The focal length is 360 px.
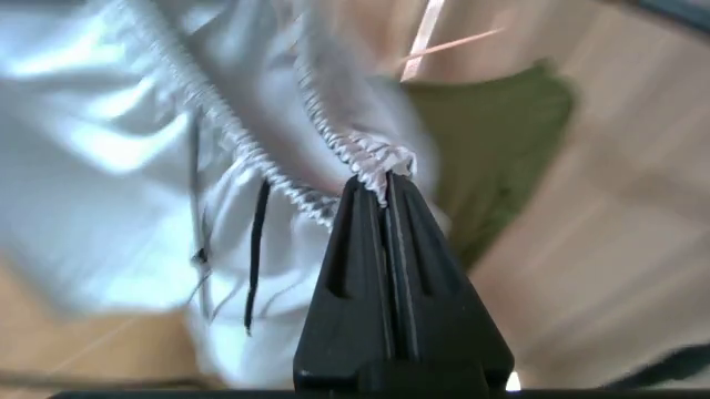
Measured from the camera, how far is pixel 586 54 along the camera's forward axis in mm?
617

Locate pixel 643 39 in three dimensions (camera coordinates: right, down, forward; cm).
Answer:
(46.5, -25.6, 56.7)

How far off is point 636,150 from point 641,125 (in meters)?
0.052

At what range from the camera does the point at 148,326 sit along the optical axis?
3.530ft

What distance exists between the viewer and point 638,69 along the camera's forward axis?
1.957 feet

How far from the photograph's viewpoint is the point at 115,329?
41.68 inches

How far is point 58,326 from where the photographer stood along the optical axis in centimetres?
102.9

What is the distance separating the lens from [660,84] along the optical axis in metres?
0.592

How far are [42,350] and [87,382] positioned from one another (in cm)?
16.4

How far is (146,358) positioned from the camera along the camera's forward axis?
102.7 cm

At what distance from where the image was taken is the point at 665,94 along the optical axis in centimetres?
59.8

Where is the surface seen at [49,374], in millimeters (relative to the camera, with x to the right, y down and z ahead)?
(-814, 469, 960)

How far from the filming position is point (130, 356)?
3.359ft

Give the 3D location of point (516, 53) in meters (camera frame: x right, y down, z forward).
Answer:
(0.312, -0.278, 0.680)
